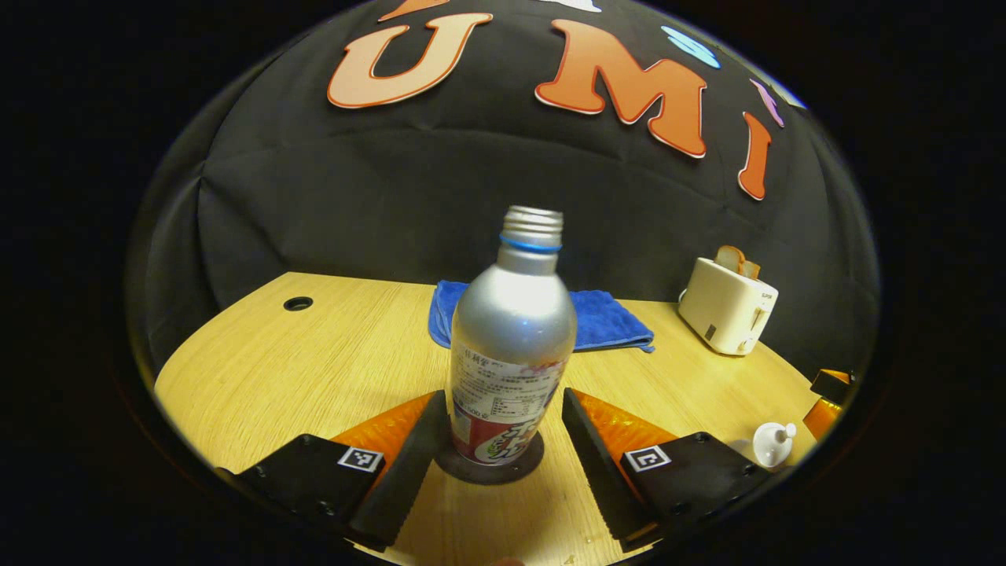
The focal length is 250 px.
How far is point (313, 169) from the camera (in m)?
0.280
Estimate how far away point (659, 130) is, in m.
0.295
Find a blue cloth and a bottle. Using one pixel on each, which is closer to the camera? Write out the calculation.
Blue cloth: at (609, 328), depth ≈ 33.1 cm
Bottle: at (515, 315), depth ≈ 8.6 cm
Depths: 8.6 < 33.1
Closer to the camera: bottle
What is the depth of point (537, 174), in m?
0.338
